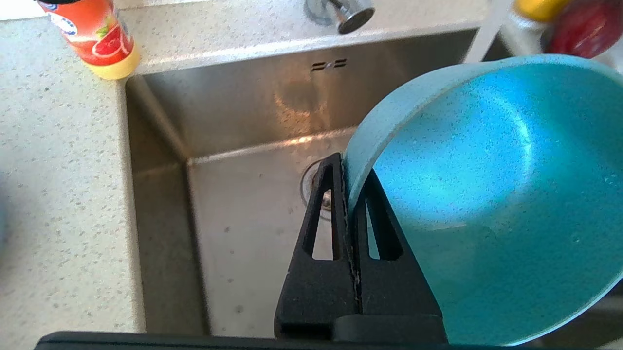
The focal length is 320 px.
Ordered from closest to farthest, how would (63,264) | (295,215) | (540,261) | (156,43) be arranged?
(540,261) < (63,264) < (156,43) < (295,215)

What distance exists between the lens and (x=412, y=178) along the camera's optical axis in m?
0.165

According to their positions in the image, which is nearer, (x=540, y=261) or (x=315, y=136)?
(x=540, y=261)

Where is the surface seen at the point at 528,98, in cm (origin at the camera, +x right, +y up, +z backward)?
(9.2, 3.5, -13.4)

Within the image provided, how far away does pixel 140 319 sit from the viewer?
24.7 centimetres

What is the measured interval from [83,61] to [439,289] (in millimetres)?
368

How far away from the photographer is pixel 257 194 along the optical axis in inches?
19.63

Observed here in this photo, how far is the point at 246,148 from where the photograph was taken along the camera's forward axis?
518 millimetres

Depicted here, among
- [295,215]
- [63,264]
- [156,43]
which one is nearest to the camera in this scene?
[63,264]

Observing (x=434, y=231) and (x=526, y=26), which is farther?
(x=526, y=26)

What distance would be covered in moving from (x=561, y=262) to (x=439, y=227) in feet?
0.179

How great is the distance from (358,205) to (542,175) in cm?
11.0

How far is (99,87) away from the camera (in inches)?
12.75

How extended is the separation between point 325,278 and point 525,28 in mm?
507

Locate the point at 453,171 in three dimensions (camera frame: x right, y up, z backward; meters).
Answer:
(0.074, 0.004, -0.165)

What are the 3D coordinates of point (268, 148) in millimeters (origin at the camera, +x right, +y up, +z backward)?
(-73, 52, -527)

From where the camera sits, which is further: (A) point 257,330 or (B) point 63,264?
(A) point 257,330

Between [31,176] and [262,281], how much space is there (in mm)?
285

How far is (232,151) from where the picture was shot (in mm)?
515

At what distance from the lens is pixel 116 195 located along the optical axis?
279 millimetres

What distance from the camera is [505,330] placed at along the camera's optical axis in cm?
13.4

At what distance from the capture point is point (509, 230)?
0.163m

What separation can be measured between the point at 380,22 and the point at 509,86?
1.034ft
